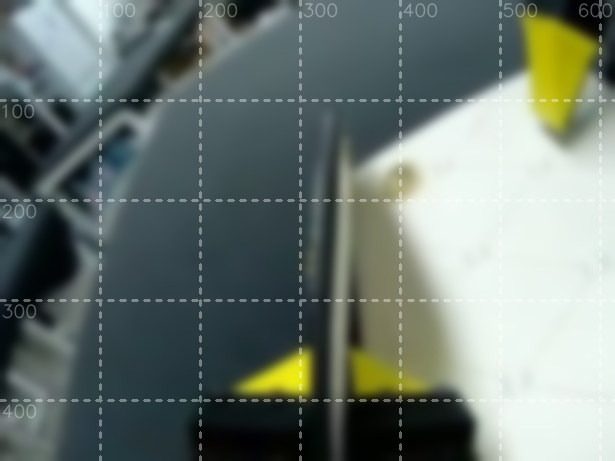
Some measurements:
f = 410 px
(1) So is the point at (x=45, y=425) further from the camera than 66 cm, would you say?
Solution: Yes
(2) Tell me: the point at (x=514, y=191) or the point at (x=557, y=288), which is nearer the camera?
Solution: The point at (x=557, y=288)
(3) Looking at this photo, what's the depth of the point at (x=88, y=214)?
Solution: Roughly 168.5 cm
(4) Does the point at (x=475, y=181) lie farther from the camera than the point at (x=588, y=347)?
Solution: Yes
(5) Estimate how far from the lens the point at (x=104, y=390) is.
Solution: Roughly 30.1 cm
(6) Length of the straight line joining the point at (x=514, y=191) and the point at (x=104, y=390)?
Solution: Roughly 33.3 cm
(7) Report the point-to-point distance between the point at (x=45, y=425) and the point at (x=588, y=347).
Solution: Roughly 202.4 cm
